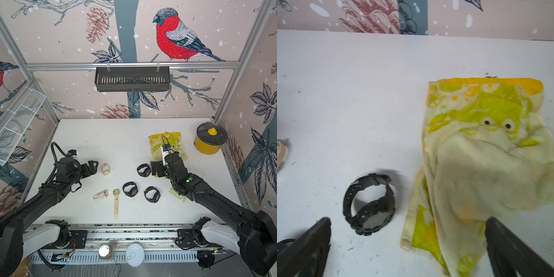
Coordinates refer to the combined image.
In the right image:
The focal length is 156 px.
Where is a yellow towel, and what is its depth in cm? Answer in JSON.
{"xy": [487, 167], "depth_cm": 23.4}
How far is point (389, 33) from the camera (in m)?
0.509
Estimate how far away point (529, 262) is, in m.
0.063
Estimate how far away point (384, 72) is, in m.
0.395
